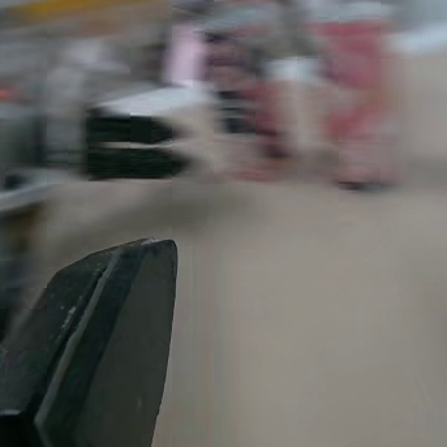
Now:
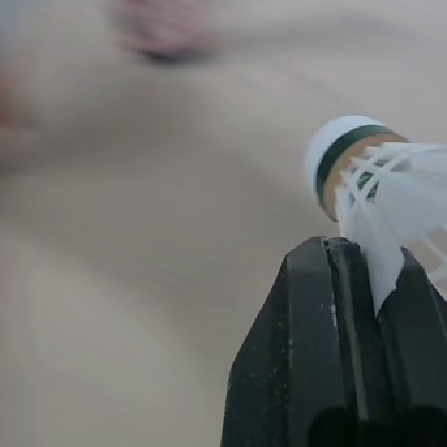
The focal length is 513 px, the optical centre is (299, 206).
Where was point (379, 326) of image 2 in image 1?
on the gripper
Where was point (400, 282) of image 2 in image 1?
on the gripper
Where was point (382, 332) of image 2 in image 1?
on the gripper
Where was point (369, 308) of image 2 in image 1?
on the gripper
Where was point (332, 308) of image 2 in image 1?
on the gripper
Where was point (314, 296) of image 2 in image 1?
on the gripper
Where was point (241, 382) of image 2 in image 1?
on the gripper
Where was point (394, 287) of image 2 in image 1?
on the gripper
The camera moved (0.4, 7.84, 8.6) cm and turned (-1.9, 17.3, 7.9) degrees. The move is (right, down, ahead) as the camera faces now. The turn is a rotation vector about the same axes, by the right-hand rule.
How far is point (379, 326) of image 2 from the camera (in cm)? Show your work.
Match in image 1: it moves with the camera, so can't triangulate
Depth ≈ 6.6 cm
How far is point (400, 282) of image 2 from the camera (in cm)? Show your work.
Match in image 1: it moves with the camera, so can't triangulate
Depth ≈ 7.1 cm
